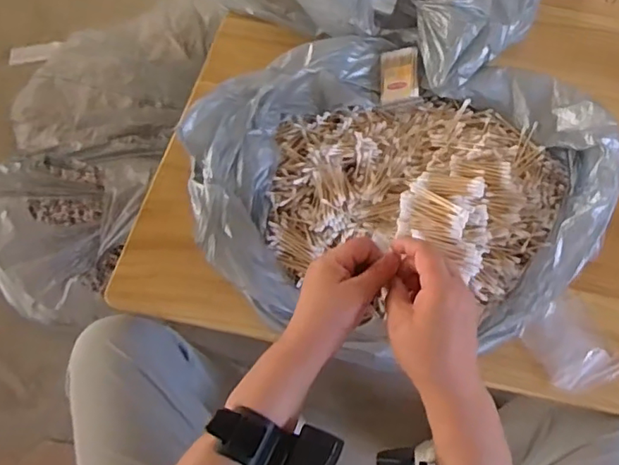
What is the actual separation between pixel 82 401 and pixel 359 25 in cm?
59.0

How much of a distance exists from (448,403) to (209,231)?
0.33 m

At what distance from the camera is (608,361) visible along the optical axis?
0.65 metres

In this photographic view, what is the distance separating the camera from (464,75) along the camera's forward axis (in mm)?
683

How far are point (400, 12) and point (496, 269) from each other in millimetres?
445

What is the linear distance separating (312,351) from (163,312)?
1.150 feet

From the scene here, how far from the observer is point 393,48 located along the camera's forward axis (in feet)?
2.42

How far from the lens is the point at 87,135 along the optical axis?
4.206ft

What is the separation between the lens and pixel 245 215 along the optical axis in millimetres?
664

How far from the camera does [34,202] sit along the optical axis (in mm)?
1083

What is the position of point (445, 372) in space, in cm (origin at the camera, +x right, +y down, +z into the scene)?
(10.6, 10.7, 42.4)

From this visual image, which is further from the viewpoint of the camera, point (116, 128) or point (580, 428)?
point (116, 128)

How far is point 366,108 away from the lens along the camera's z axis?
0.74m

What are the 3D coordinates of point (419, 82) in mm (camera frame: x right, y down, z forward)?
(148, -202, 709)

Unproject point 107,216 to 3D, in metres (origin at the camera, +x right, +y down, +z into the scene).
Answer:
(-0.374, -0.033, 1.077)

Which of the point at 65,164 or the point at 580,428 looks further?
the point at 65,164

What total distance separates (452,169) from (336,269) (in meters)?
0.25

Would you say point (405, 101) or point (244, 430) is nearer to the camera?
point (244, 430)

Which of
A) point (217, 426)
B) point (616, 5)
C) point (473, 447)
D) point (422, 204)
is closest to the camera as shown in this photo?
point (473, 447)

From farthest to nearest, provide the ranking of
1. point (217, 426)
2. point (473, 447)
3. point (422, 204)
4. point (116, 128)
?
point (116, 128) > point (422, 204) > point (217, 426) > point (473, 447)

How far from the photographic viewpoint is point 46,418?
1.22 metres

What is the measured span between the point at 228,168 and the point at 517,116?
1.240ft
